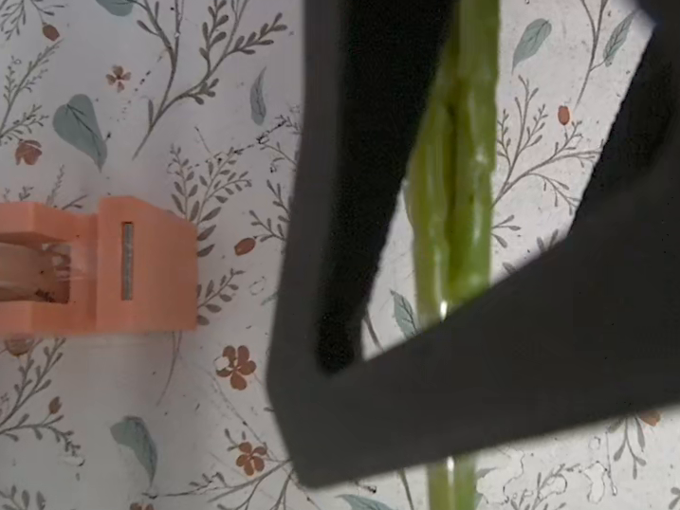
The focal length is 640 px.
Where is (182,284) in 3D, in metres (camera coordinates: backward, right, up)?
(-0.276, -0.060, -0.011)

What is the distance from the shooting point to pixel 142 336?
0.29 meters

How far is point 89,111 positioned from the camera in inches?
12.20

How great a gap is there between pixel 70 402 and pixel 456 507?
245 millimetres

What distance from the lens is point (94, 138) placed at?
0.31 meters

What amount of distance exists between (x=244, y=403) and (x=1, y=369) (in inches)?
4.09

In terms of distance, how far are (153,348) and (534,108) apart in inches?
7.45

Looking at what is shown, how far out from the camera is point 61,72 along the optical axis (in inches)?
12.40

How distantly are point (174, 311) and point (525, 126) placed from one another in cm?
16.2

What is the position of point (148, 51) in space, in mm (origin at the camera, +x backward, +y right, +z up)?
(-308, -81, 85)

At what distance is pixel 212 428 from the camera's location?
282 millimetres

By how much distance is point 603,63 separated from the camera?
266 millimetres

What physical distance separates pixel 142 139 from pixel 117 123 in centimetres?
1.4

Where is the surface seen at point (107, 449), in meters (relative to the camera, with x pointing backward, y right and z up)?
(-0.291, -0.092, -0.076)

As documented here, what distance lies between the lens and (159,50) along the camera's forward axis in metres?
0.31

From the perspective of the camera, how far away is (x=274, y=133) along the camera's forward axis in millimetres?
292

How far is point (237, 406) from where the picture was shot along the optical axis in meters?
0.28
